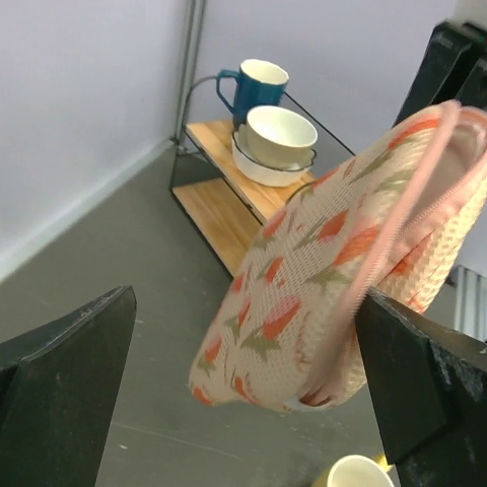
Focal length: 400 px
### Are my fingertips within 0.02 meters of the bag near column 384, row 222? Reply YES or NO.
NO.

